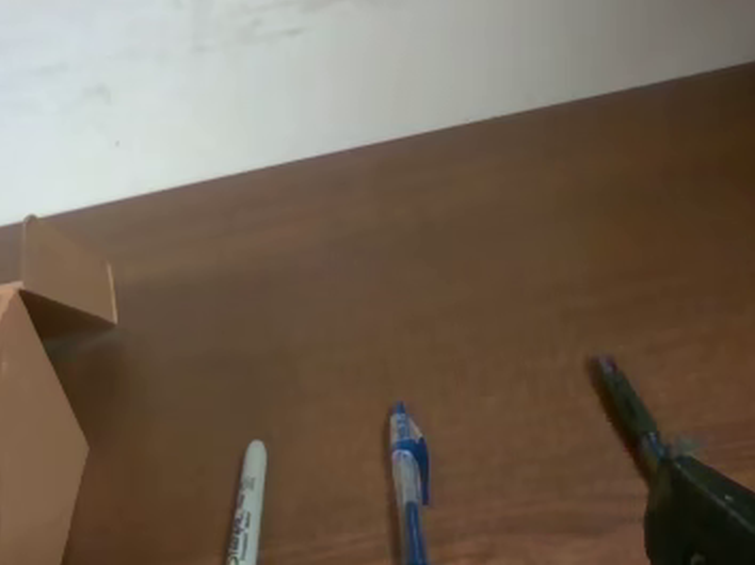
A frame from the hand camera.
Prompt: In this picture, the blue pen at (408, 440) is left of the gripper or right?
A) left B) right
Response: B

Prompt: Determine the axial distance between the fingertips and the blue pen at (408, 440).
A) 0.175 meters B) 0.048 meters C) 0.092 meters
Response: A

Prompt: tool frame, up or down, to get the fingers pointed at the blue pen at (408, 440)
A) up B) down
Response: B

